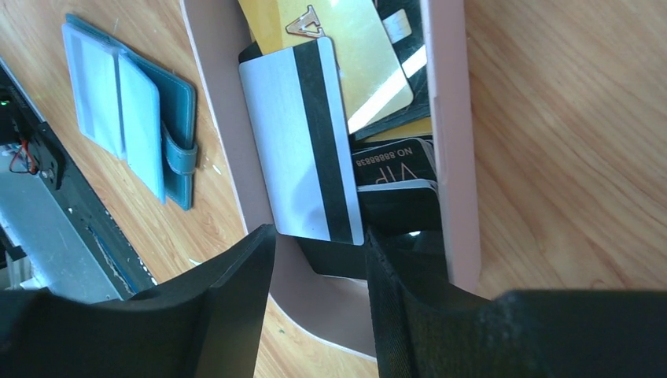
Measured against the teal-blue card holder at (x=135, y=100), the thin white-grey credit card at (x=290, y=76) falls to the right in the image.
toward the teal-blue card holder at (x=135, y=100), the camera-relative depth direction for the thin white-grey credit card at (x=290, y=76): farther
